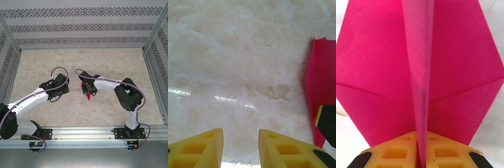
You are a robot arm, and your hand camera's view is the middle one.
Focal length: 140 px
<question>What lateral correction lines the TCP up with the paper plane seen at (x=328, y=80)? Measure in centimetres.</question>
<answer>15.7 cm to the right</answer>
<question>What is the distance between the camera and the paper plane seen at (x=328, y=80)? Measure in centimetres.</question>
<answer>roughly 24.7 cm</answer>
